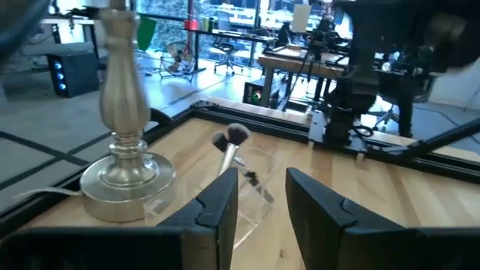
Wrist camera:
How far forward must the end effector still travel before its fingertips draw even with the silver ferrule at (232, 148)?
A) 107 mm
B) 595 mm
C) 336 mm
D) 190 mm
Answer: D
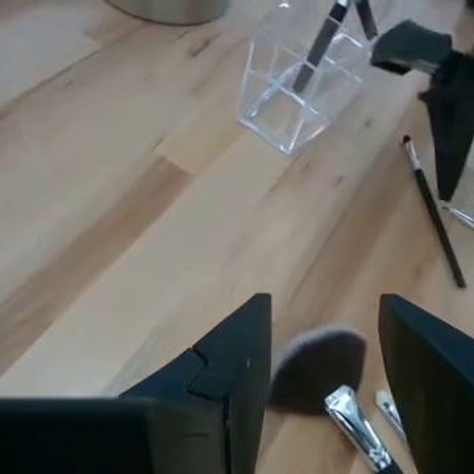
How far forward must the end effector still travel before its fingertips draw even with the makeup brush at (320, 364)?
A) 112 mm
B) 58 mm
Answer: A
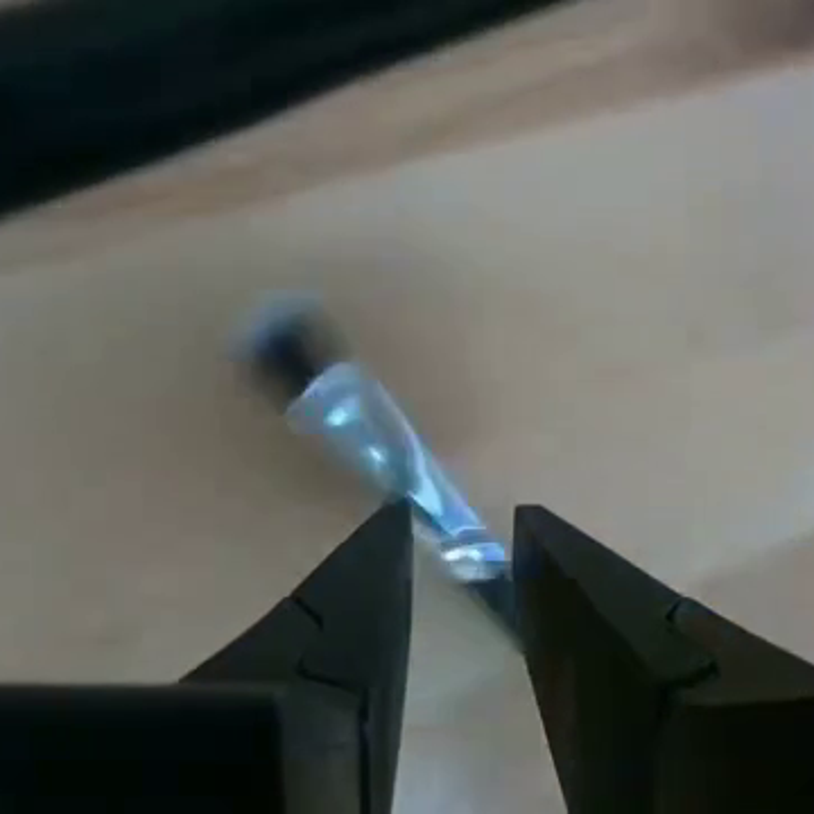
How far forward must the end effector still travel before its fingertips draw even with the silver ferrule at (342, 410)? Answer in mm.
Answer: 11 mm
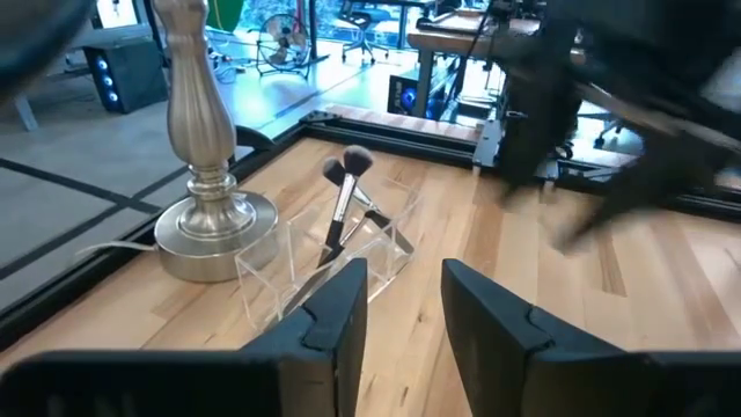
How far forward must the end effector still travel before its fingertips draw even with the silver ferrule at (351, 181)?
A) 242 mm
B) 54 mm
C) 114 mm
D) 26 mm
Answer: A
